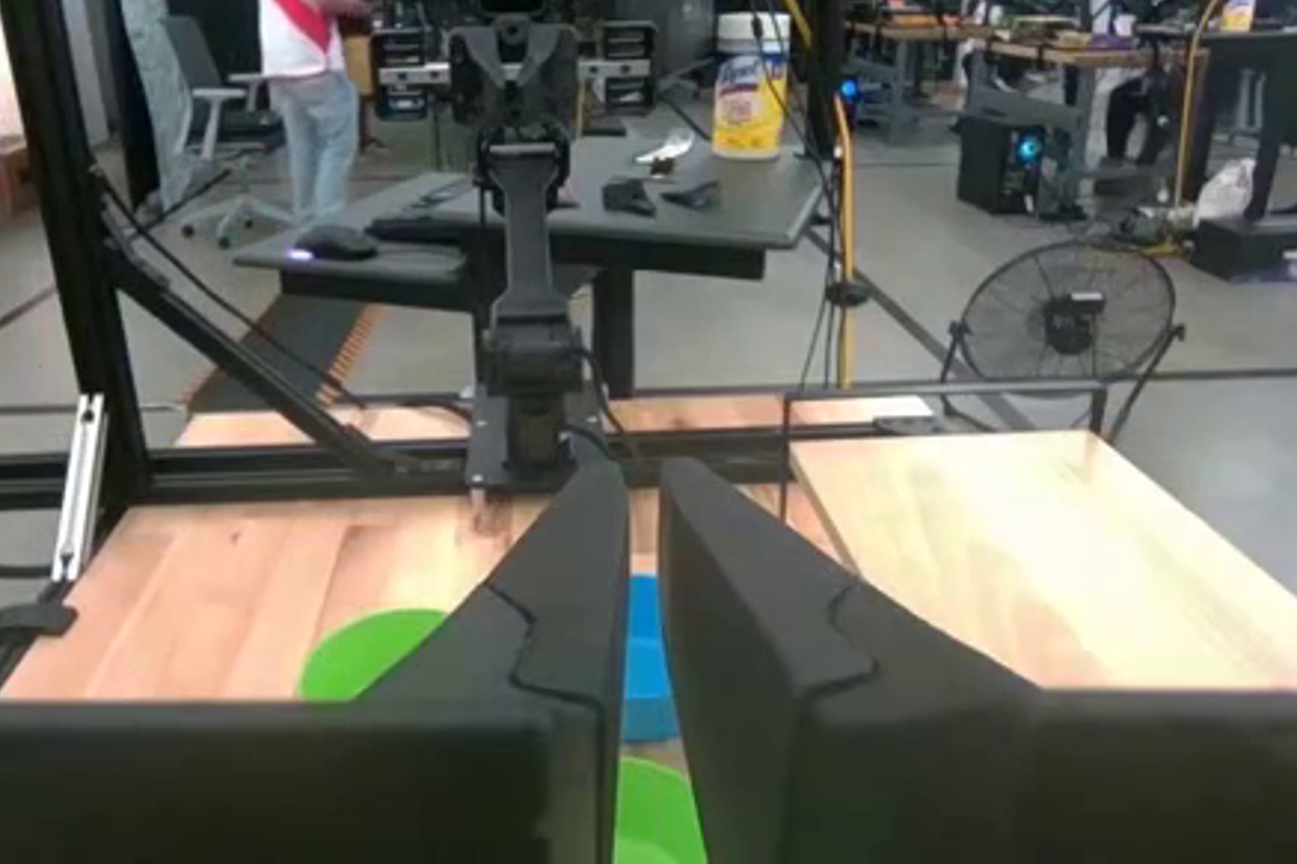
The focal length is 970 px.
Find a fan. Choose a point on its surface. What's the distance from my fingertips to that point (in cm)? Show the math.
Where the fingertips would meet: pixel (647, 500), depth: about 10.9 cm
Fan: pixel (1072, 310), depth: about 263.3 cm
Forward = object depth - fingertip depth = 263.3 - 10.9 = 252.4 cm
Right of the fingertips: about 141.8 cm
Down from the fingertips: about -8.9 cm
Distance = sqrt(forward^2 + right^2 + down^2) = sqrt(252.4^2 + 141.8^2 + (-8.9)^2) = 289.6 cm
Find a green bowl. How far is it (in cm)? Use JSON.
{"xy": [378, 639], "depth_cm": 60.3}
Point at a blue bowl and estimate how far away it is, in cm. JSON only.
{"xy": [651, 725], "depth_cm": 56.1}
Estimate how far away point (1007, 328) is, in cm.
272.9
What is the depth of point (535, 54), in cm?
59.0
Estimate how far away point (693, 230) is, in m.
1.113
